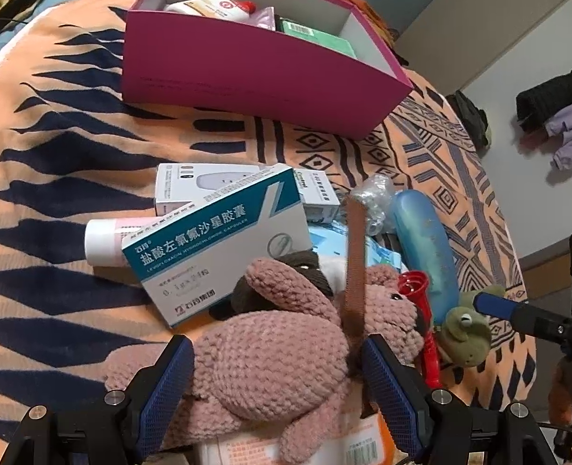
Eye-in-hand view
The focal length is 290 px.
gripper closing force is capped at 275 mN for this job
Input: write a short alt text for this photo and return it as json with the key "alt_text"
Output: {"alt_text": "a robot gripper over a pink plush toy, with boxes and other items scattered on patterned fabric"}
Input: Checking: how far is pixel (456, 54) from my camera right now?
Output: 1525 mm
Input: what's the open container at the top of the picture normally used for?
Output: it's normally used for holding and storing smaller items.
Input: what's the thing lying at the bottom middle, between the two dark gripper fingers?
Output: a pink plush toy
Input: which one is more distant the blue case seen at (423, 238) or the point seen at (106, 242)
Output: the blue case
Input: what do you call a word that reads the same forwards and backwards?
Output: it's called a palindrome, like "level".
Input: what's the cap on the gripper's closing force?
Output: 275 mN
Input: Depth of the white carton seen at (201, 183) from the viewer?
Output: 206 mm
